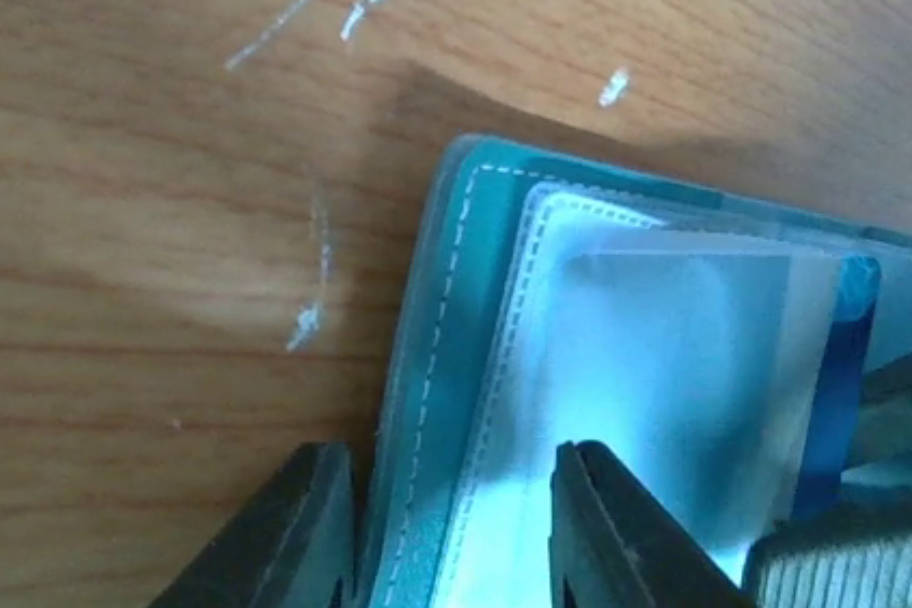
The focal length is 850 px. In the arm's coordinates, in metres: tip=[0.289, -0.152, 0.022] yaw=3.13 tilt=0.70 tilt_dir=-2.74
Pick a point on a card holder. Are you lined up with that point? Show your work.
Card holder: at (619, 335)
Spot straight below the gripper: (443, 490)
Offset right in the picture: about 0.026 m
Offset up in the picture: about 0.014 m
Picture right, in the arm's axes = (cos(yaw), sin(yaw)) = (cos(3.13), sin(3.13)) = (-1.000, 0.012)
Picture up, in the arm's axes = (-sin(yaw), cos(yaw)) = (-0.012, -1.000)
Move = offset right * picture right + offset up * picture up = 0.026 * (-1.000, 0.012) + 0.014 * (-0.012, -1.000) = (-0.026, -0.014) m
Target = tip + move = (0.289, -0.152) + (-0.026, -0.014) = (0.263, -0.166) m
Length of the move = sqrt((-0.026)^2 + (-0.014)^2) = 0.030 m
Lined up (within 0.02 m)? 0.030 >= 0.02, so no
